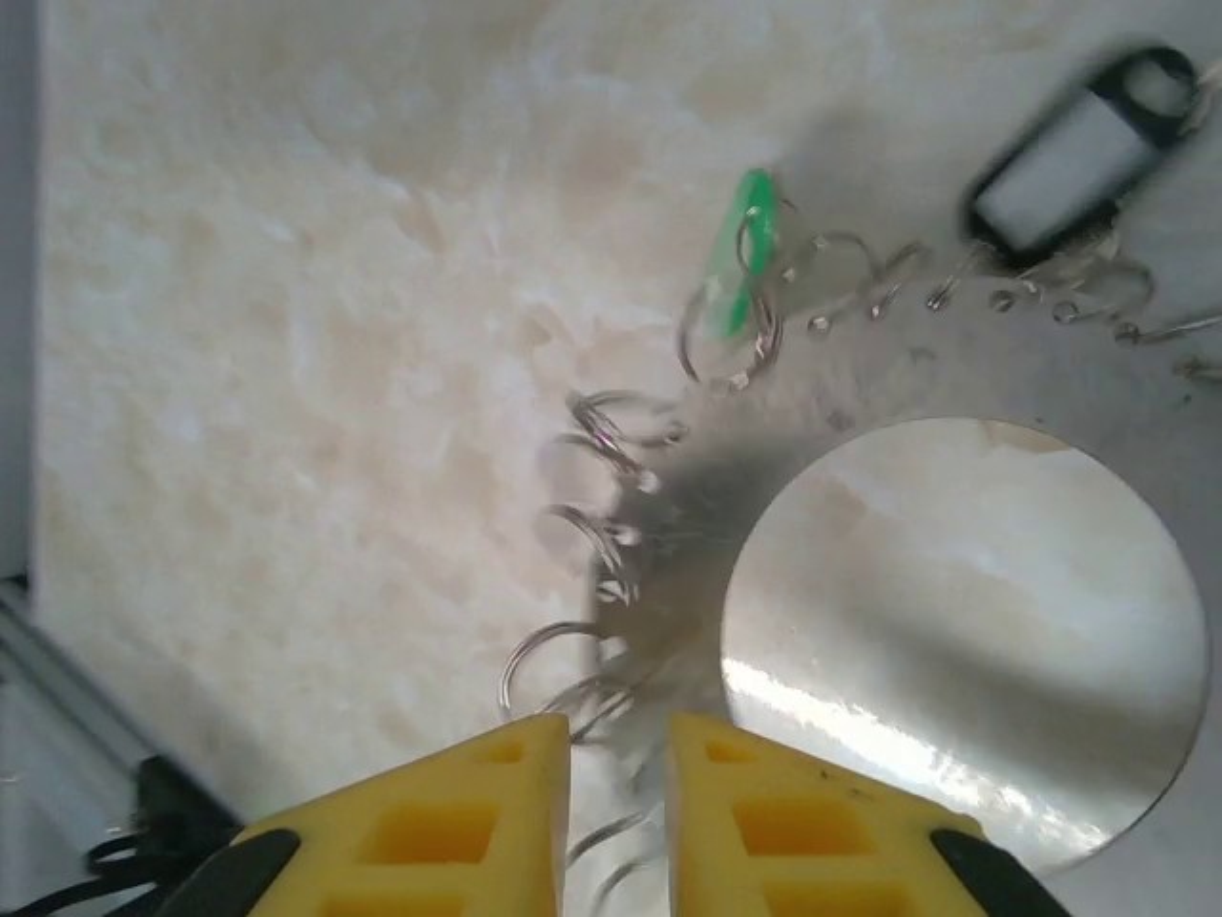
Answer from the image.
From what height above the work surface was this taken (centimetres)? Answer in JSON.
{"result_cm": 18.9}

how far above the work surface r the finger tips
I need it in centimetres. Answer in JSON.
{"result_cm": 11.4}

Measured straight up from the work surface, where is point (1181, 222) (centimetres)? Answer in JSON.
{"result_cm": 0.0}

